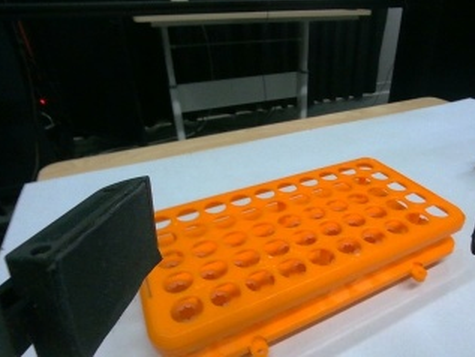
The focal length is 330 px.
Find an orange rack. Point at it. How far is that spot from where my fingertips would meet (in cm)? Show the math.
Where the fingertips would meet: at (311, 199), depth ≈ 11.4 cm
Orange rack: at (282, 248), depth ≈ 23.2 cm
Forward = object depth - fingertip depth = 23.2 - 11.4 = 11.8 cm
Right of the fingertips ≈ -1.0 cm
Down from the fingertips ≈ 4.3 cm
Straight-line distance = √(forward² + right² + down²) = √(11.8² + (-1.0)² + 4.3²) = 12.6 cm
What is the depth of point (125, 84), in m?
1.541
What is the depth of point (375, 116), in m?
0.658
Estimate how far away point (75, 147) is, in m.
1.863
